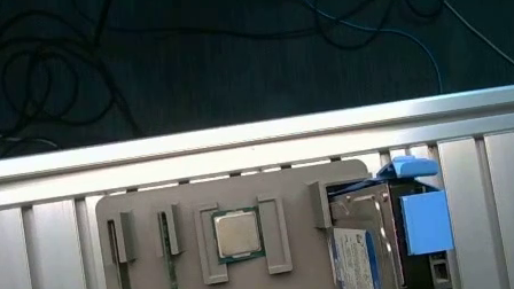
I'm curious how wide the processor chip @ <239, 237> is.
Answer: 3.3 centimetres
